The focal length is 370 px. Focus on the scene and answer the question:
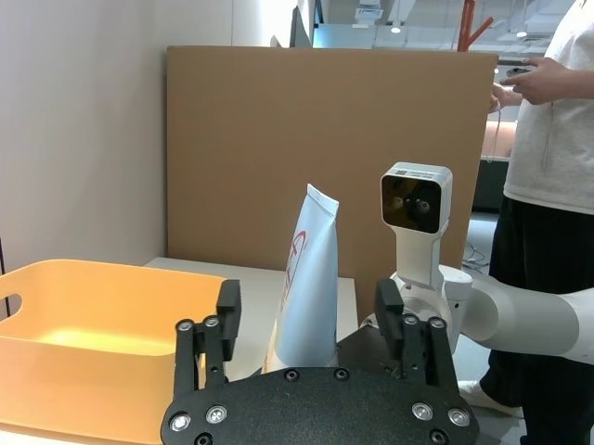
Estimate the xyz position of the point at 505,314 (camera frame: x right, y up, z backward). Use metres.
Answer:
(0.211, -0.091, -0.365)

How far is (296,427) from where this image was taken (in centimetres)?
11.7

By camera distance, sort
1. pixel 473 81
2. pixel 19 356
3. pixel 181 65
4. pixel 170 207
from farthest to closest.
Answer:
pixel 170 207, pixel 181 65, pixel 473 81, pixel 19 356

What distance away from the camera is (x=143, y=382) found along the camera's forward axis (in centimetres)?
34.4

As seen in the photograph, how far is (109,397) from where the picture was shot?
35.3 cm

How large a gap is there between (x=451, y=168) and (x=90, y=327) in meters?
0.728

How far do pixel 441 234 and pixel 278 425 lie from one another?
186 mm

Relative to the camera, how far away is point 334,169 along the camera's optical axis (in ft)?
2.663

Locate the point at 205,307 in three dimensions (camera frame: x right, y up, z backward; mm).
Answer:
(-133, -123, -538)

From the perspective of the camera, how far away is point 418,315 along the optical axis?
29.5 cm

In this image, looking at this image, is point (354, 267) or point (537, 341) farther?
point (354, 267)

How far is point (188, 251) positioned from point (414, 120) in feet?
2.027

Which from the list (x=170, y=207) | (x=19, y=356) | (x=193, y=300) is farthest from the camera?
(x=170, y=207)

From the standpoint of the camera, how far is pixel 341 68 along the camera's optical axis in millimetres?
760

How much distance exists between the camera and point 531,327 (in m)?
0.370

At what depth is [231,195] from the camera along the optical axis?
0.873 meters

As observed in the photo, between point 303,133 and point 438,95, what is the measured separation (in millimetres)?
289

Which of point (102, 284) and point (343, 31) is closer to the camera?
point (102, 284)

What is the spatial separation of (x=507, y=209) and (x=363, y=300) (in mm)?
468

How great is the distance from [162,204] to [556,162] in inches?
35.27

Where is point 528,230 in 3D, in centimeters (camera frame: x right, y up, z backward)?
(54.4, -1.5, -84.7)

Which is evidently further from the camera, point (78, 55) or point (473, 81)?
point (473, 81)

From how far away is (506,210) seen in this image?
97.2 cm
